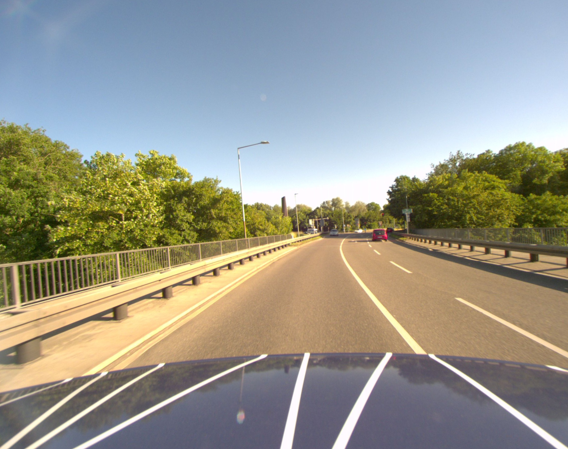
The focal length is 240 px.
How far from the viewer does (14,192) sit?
24.8m

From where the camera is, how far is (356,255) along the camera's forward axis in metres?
13.3

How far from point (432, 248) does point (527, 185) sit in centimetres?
4888

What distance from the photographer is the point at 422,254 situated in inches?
492

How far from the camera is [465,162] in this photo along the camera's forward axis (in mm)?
46783

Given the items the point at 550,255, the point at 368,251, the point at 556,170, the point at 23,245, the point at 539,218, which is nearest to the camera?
the point at 550,255

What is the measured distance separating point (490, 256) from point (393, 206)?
4109cm

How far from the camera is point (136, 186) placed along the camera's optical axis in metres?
20.3

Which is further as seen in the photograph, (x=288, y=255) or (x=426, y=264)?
(x=288, y=255)

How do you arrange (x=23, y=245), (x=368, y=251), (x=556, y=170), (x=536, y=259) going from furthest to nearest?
(x=556, y=170) > (x=23, y=245) > (x=368, y=251) > (x=536, y=259)

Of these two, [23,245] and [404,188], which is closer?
[23,245]

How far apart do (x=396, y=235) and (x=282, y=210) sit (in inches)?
1784

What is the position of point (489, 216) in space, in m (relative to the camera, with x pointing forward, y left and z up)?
(28.76, -26.48, 1.01)

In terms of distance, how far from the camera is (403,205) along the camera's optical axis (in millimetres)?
44904

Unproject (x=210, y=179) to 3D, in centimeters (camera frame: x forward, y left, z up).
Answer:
(2311, 660, 407)

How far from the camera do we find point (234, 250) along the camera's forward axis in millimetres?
19849

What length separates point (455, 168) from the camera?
158ft

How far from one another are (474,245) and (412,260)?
10.8ft

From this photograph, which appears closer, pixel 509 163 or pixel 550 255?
pixel 550 255

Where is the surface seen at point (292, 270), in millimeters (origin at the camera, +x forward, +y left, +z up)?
(10086, -408, -1921)

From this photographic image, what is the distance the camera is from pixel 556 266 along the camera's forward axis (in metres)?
6.92

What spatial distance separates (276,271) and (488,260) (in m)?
8.76

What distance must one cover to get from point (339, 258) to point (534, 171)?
166ft
